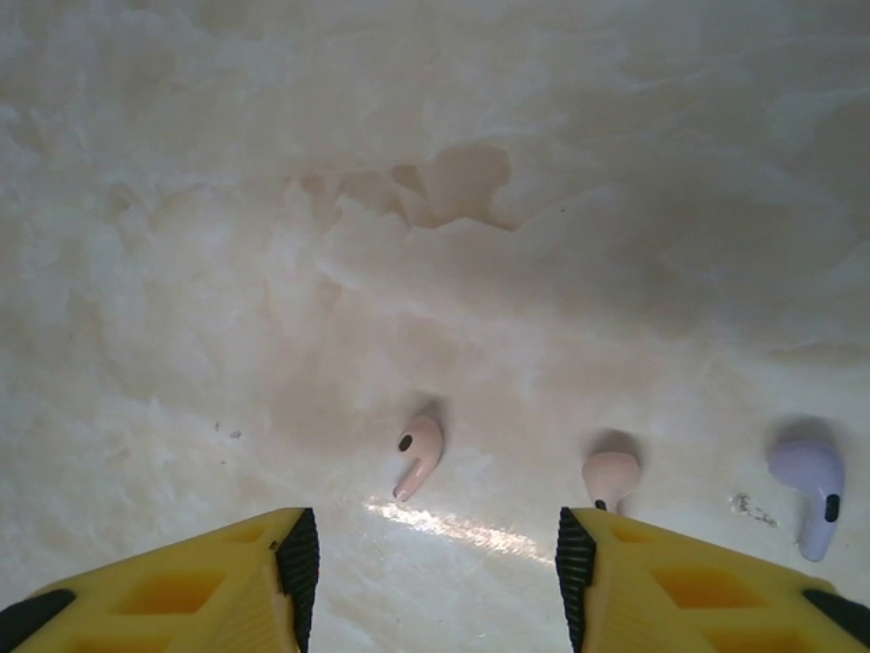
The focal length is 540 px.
Operator: Is the lilac earbud seen at (808, 465) positioned on the right or on the left of the pale pink stemmed plastic earbud seen at (612, 475), as seen in the image?
Robot: right
Operator: If the gripper travels 3.3 in the way it's pointing, do its fingertips pass the point level with the lilac earbud seen at (808, 465)? True or false?
Robot: true
